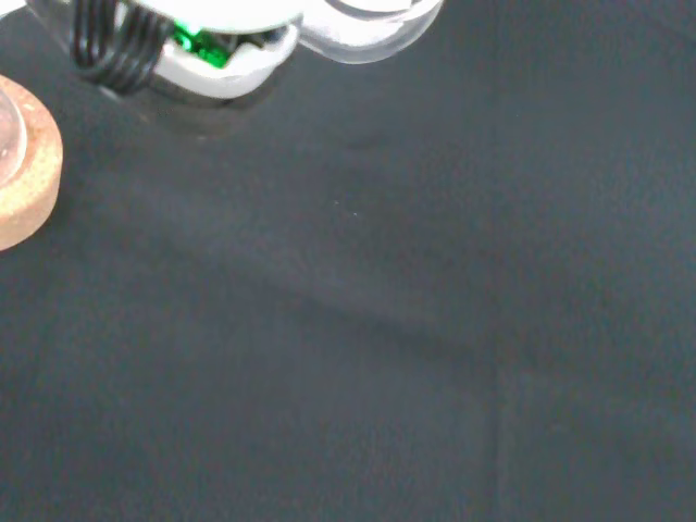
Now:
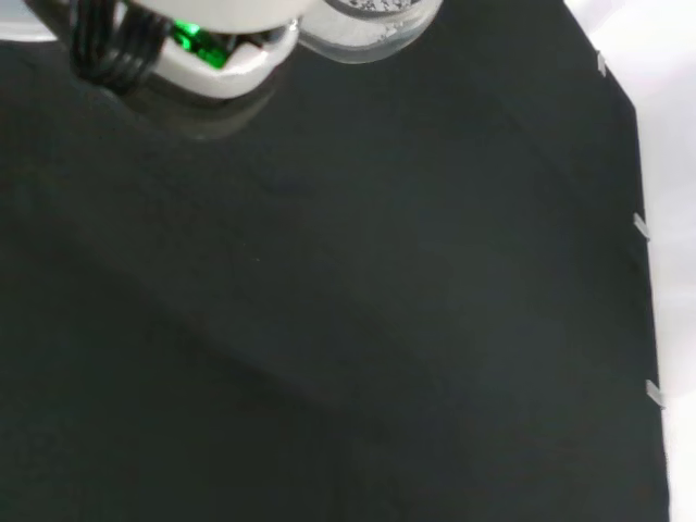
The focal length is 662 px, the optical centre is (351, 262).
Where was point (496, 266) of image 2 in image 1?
[639, 160]
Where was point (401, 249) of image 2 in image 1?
[515, 168]
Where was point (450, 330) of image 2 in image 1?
[596, 238]
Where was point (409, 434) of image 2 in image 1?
[569, 354]
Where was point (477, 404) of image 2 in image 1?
[649, 309]
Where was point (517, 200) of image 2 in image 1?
[648, 84]
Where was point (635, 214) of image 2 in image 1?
out of view
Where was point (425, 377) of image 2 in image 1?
[576, 293]
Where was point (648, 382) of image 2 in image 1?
out of view
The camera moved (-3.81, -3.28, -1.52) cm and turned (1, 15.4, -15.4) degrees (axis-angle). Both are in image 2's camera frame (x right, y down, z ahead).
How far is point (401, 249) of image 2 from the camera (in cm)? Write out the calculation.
In image 1: (515, 168)
Lens distortion: small
Corrected for the turn = (515, 168) rotated by (-1, -15.4, 15.4) degrees = (352, 204)
Shift in x = 352 − 401 = -49 px
Pixels from centre = 352 − 351 = 1 px
Depth = (focal length × move right − pixels from centre × move ahead) / shift = (662 × (-3.81) − 1 × (-1.52)) / (-49) = (-2522.22 − (-1.52)) / (-49) = -2520.7 / (-49) = 51.4 cm
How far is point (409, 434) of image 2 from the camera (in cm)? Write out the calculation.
In image 1: (569, 354)
Lens distortion: small
Corrected for the turn = (569, 354) rotated by (-1, -15.4, 15.4) degrees = (354, 391)
Shift in x = 354 − 409 = -55 px
Pixels from centre = 354 − 351 = 3 px
Depth = (focal length × move right − pixels from centre × move ahead) / shift = (662 × (-3.81) − 3 × (-1.52)) / (-55) = (-2522.22 − (-4.56)) / (-55) = -2517.66 / (-55) = 45.8 cm
